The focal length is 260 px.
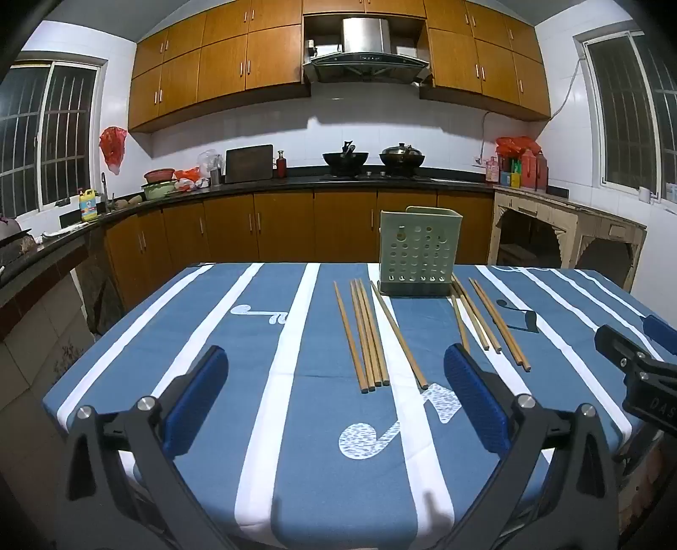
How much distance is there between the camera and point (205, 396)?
84 millimetres

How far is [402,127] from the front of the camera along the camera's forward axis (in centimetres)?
182.5

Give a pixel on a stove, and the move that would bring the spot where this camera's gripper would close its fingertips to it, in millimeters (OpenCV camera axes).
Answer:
(372, 177), offset (228, -681, 1481)

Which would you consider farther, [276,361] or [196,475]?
[276,361]

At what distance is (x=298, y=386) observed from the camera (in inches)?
10.08

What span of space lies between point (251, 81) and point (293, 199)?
3.217 ft

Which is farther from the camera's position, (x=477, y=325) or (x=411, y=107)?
(x=411, y=107)

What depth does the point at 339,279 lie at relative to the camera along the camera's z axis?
1.668ft

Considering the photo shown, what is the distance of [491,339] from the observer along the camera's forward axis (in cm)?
30.6

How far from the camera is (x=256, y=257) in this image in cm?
169.6

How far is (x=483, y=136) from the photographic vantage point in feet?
5.857

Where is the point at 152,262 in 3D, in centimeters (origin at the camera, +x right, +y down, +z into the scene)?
(-131.2, -9.3, 150.6)

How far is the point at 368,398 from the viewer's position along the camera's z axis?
0.240 m

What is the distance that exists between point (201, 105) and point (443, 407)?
2.310 metres

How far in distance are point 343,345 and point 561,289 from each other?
0.536 meters

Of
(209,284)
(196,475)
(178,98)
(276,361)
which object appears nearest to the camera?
(196,475)

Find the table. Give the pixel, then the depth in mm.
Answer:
(254, 423), 207 mm

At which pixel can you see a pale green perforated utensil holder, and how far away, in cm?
[419,250], 41.1 cm

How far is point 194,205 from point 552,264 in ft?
7.590

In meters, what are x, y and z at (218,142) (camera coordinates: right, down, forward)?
(-1.059, -1.182, 1.905)
